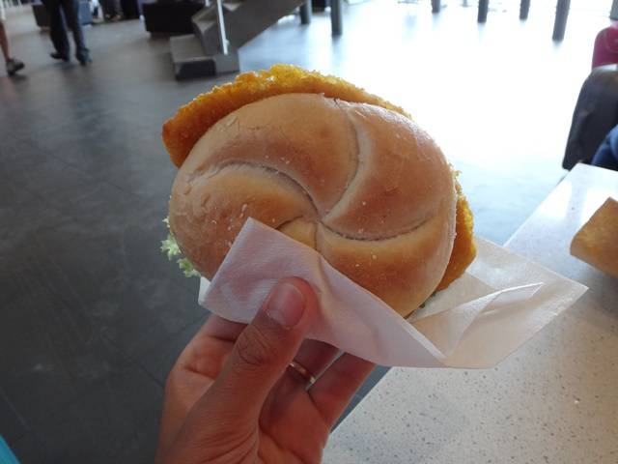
How much length does the sandwich seen at <319, 184> have? A rough figure will do.
127 mm
i need the depth for the white paper wrapper seen at <376, 327>
A rough figure will do.
288 mm
